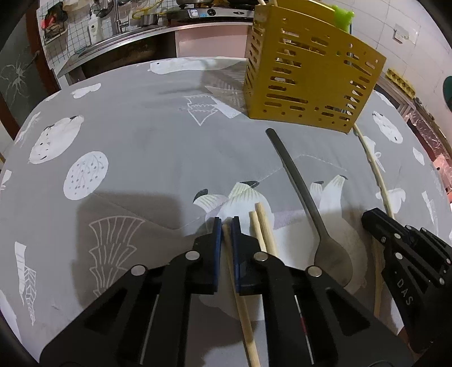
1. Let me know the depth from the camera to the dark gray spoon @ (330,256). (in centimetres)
Estimated at 11.0 cm.
